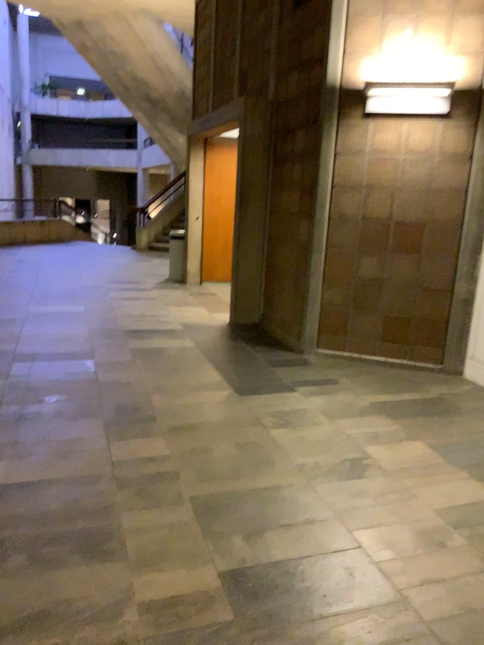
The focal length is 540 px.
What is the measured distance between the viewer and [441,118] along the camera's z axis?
13.4 ft

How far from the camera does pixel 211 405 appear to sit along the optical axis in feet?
11.5

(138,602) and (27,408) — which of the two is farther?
(27,408)

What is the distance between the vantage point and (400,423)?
3.41 m

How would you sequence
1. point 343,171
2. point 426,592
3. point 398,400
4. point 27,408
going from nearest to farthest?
point 426,592 → point 27,408 → point 398,400 → point 343,171

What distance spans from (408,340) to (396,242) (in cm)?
83

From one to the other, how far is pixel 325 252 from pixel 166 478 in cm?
258

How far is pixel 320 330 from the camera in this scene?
468cm

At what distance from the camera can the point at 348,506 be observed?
244 cm

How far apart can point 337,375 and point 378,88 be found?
7.40ft

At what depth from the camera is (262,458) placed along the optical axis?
2.84 metres

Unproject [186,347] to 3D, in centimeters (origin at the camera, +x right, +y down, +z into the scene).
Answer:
(-48, 29, 476)

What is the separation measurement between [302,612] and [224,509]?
645 mm

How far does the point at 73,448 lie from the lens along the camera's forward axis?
9.31ft

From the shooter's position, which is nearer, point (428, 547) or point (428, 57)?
point (428, 547)

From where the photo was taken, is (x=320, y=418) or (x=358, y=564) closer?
(x=358, y=564)

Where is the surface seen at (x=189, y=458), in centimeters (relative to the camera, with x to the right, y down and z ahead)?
(-27, 75, 280)

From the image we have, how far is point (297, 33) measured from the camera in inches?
181

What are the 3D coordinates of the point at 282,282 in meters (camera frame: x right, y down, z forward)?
(0.38, -0.31, 4.99)

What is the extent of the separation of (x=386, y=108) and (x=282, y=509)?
3.17m

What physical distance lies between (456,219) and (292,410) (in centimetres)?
203

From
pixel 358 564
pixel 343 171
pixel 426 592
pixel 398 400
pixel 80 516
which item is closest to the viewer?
pixel 426 592

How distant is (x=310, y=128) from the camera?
4.59 metres
